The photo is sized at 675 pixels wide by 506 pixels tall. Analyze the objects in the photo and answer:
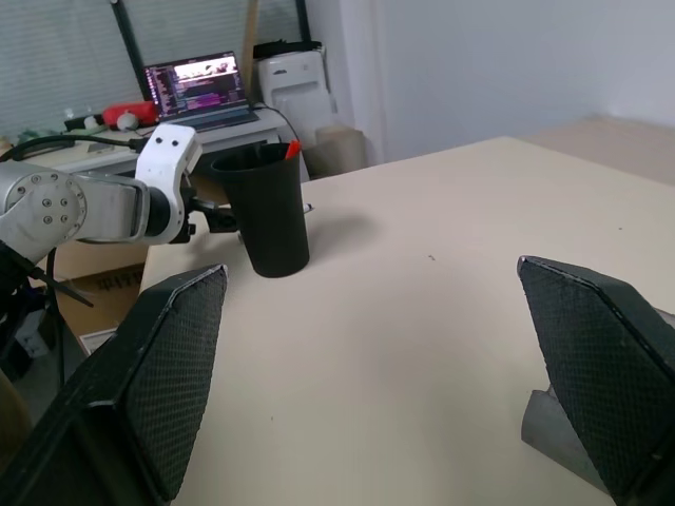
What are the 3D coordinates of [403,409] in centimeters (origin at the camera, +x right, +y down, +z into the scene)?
(4.3, 9.6, 25.2)

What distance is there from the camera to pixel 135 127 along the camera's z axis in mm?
1648

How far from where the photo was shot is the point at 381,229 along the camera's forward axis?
1.518 feet

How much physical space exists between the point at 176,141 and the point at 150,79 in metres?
1.28

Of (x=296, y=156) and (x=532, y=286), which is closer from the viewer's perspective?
(x=532, y=286)

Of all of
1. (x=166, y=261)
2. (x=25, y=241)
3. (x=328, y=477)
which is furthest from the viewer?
(x=166, y=261)

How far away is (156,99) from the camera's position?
4.974 ft

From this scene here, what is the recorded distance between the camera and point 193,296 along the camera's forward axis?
0.08 metres

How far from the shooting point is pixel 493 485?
0.671 feet

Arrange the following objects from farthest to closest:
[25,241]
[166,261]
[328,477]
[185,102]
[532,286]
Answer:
[185,102] > [166,261] > [25,241] > [328,477] > [532,286]

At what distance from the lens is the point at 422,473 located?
0.705 feet

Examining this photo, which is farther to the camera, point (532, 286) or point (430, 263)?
point (430, 263)

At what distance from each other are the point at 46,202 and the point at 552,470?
0.35 meters

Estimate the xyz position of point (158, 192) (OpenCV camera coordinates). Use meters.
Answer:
(-0.166, -0.058, 0.396)

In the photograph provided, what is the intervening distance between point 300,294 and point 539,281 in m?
0.30

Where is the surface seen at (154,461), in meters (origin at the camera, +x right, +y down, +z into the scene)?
(-0.028, 0.032, 0.064)

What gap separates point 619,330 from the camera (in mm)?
67

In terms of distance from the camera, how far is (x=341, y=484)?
0.712 feet

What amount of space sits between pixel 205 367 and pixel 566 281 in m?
0.07

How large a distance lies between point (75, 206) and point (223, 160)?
127 millimetres

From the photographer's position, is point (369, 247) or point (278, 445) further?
point (369, 247)

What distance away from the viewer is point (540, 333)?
0.09 metres

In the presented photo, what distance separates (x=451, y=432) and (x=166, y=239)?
1.039ft
